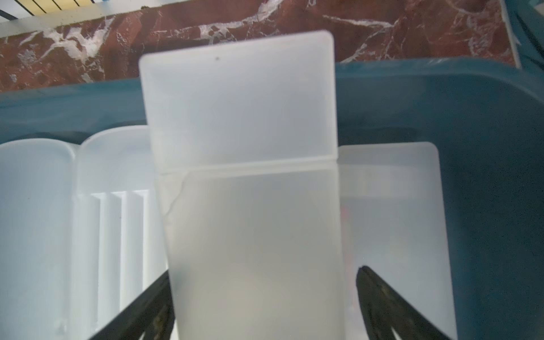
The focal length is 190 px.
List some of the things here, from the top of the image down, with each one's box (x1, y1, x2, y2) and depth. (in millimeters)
- white plastic tray: [0, 126, 167, 340]; 117 mm
- white plastic tray: [338, 142, 457, 340]; 122 mm

